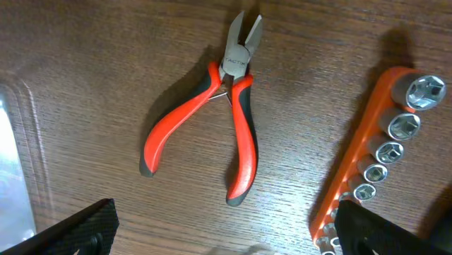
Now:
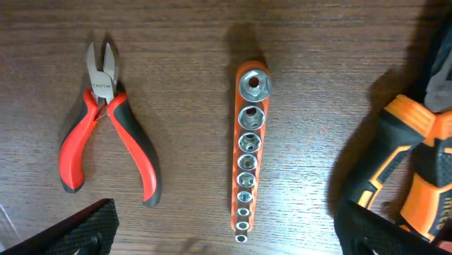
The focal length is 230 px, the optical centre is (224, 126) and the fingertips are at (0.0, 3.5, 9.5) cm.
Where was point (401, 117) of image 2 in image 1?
out of view
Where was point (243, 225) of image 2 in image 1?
[337, 241]
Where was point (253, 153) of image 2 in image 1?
[387, 165]
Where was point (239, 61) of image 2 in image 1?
[387, 64]
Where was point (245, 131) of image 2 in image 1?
[389, 140]
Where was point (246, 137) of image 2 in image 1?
[386, 147]
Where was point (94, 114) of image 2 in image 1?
[213, 91]
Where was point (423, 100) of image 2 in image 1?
out of view
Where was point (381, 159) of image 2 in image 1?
out of view
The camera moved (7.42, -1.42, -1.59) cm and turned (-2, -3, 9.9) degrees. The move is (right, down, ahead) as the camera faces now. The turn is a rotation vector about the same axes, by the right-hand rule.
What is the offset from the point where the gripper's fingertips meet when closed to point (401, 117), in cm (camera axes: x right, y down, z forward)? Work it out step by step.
Match in image 1: out of view, so can't triangulate
Depth by eye ≈ 11.7 cm
Right of the camera ≈ 9.2 cm
Down from the camera ≈ -0.5 cm
From the fingertips = (right, down, depth) − fingertips = (9.2, -0.5, 11.7) − (0.0, 3.5, 9.5) = (9.2, -4.0, 2.2) cm
Between the fingers? no
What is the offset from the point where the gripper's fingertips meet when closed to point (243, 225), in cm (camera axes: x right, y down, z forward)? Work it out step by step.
Match in image 1: (337, 241)
Lens distortion: small
Without the rotation = (337, 241) rotated by (2, 3, -9.9) degrees = (368, 212)
Shift in x = 368 − 243 = 125 px
Pixels from centre = 368 − 224 = 144 px
Depth = (focal length × move right − pixels from centre × move ahead) ÷ shift = (230 × 7.42 − 144 × (-1.59)) ÷ 125 = (1706.6 − (-228.96)) ÷ 125 = 1935.56 ÷ 125 = 15.5 cm
Right of the camera = (x − centre x) × depth ÷ focal length = (243 − 224) × 15.5 ÷ 230 = 1.3 cm
Down from the camera = (y − centre y) × depth ÷ focal length = (225 − 126) × 15.5 ÷ 230 = 6.7 cm
From the fingertips = (right, down, depth) − fingertips = (1.3, 6.7, 15.5) − (0.0, 3.5, 9.5) = (1.3, 3.2, 6.0) cm
Between the fingers? no
